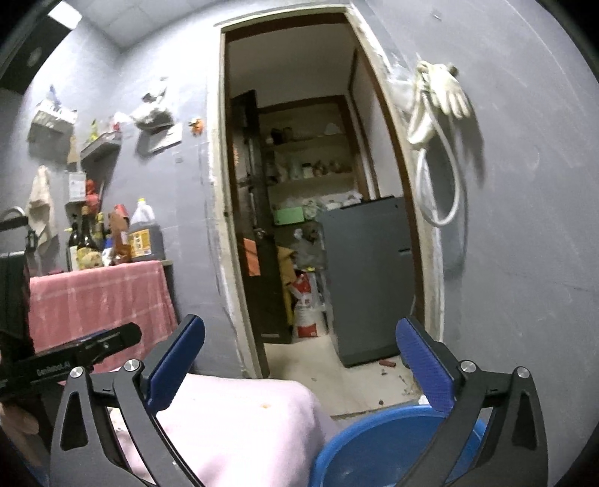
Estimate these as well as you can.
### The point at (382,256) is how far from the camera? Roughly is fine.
109 centimeters

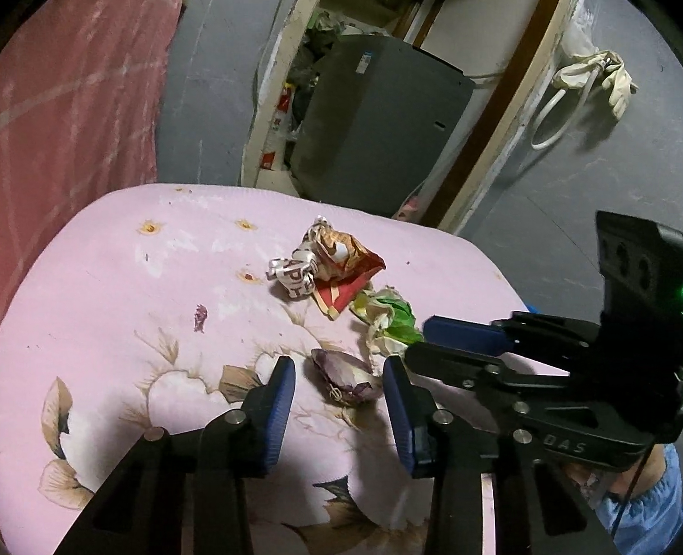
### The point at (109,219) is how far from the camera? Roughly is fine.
14 centimeters

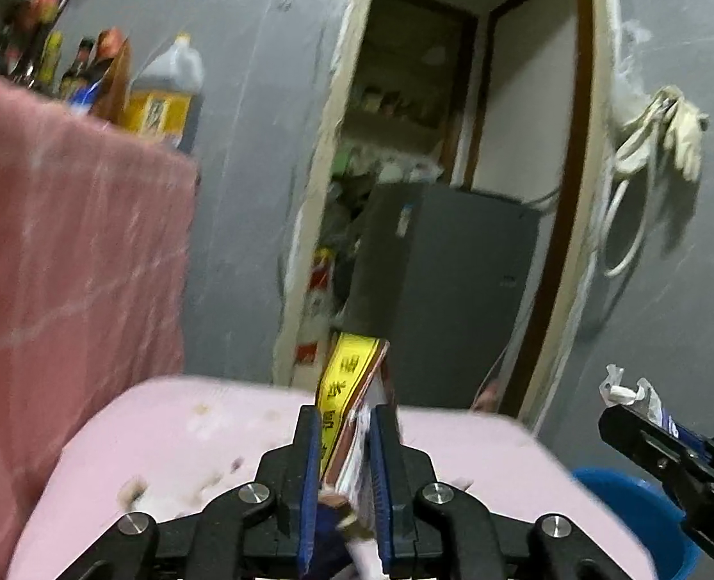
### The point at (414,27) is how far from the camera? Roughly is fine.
189 centimeters

